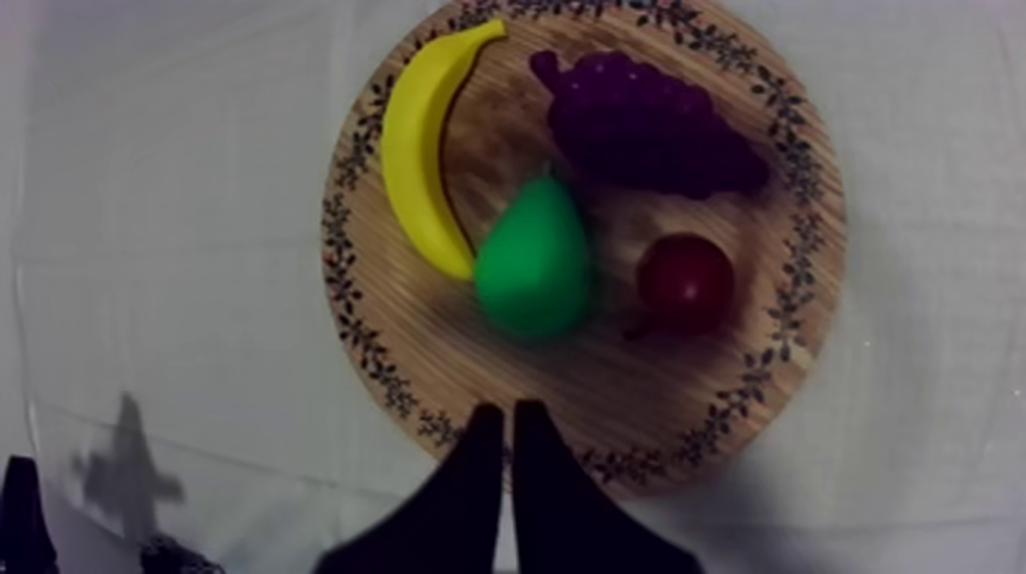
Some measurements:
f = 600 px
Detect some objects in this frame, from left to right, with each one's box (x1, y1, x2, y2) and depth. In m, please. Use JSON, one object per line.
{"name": "round wooden plate", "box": [322, 0, 846, 498], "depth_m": 0.311}
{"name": "yellow toy banana", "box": [382, 20, 505, 281], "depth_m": 0.309}
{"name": "green toy pear", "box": [475, 177, 592, 342], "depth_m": 0.278}
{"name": "purple toy grapes", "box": [530, 50, 770, 198], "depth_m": 0.266}
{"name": "dark red toy fruit", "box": [634, 234, 734, 337], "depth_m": 0.269}

